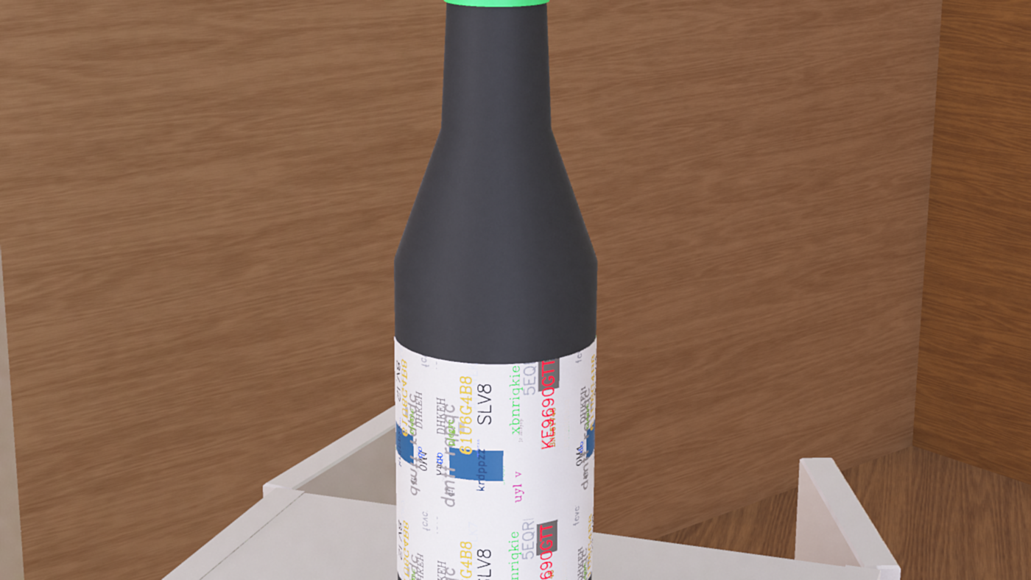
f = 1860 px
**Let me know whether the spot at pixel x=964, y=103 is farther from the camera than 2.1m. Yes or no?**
yes

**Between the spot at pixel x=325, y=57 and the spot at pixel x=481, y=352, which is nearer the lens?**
the spot at pixel x=481, y=352

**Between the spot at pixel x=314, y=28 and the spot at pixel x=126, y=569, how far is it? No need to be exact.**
1.0m

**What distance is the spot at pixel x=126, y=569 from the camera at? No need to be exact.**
3.1m

